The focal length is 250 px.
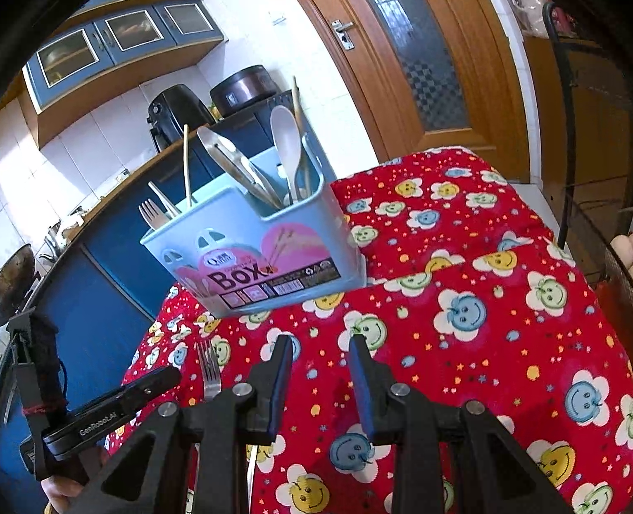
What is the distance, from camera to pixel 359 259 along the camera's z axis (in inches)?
9.80

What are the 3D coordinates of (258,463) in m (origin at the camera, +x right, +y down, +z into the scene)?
(-0.044, 0.149, 0.135)

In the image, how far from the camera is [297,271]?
0.708ft

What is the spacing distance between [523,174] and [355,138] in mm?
968

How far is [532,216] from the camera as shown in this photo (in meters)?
0.185

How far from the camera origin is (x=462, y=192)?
10.39 inches

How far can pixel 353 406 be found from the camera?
146mm

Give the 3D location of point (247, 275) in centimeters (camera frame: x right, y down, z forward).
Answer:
(-6.2, 1.6, 22.0)

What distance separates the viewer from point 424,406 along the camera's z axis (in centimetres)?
6.4

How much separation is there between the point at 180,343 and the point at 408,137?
134.2cm

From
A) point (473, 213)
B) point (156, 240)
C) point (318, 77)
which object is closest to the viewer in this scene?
point (156, 240)

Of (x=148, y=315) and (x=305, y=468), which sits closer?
(x=305, y=468)

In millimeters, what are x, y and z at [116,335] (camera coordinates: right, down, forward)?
(-533, 195, 493)

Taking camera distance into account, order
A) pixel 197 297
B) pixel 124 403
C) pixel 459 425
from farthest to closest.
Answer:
pixel 197 297 > pixel 124 403 > pixel 459 425

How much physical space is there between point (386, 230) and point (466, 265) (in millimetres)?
120

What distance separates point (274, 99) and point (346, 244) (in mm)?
1157

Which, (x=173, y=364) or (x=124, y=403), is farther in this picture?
(x=173, y=364)

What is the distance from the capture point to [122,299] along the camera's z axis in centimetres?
52.4

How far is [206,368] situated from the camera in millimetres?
224

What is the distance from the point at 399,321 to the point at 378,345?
0.024 metres

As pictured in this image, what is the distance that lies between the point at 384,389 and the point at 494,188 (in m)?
0.279

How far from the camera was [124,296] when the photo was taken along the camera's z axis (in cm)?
52.8

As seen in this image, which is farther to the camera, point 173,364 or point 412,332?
point 173,364
